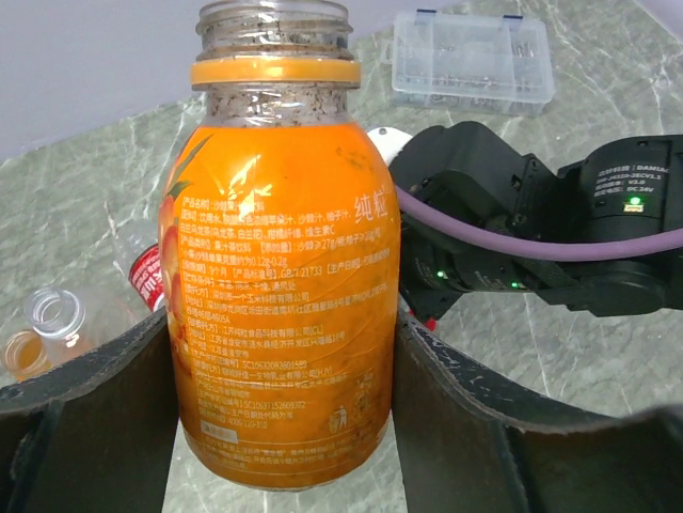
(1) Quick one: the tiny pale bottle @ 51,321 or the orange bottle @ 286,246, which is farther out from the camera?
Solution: the tiny pale bottle
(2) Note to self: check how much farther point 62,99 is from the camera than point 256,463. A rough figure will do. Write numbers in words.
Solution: four hundred twenty-four millimetres
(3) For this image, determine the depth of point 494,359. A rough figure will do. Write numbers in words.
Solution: four hundred eighty-seven millimetres
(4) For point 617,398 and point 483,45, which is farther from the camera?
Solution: point 483,45
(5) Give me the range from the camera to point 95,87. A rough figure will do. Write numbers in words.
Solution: five hundred forty-five millimetres
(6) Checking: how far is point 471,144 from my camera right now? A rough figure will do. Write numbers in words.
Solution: two hundred thirty-six millimetres
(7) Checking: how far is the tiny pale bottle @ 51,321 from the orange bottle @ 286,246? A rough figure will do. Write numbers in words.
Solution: two hundred sixty-four millimetres
